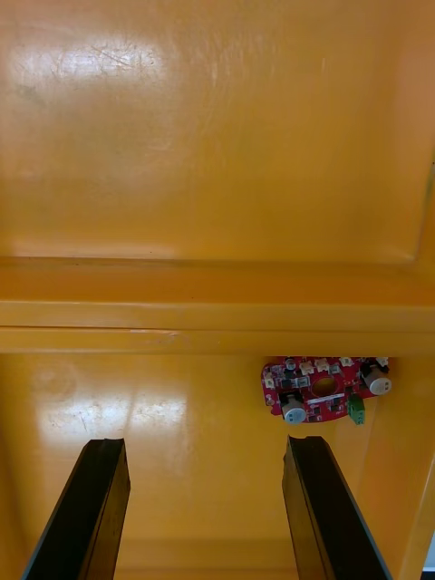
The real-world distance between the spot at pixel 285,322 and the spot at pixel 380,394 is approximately 5.6 inches.
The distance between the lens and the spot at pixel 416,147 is 8.6 inches.
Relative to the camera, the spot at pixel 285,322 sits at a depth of 7.3 inches.
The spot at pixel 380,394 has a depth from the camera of 10.7 inches.
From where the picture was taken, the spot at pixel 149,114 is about 8.3 inches away.
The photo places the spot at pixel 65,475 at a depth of 11.9 inches.
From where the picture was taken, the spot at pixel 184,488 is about 12.1 inches away.
